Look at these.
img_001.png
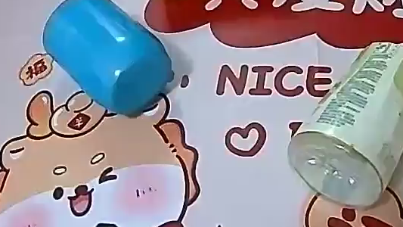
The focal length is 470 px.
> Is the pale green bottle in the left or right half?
right
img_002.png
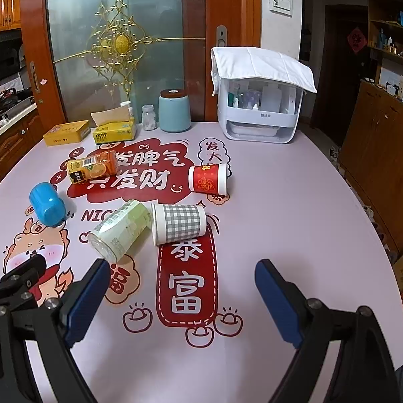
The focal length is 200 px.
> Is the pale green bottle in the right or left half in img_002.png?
left
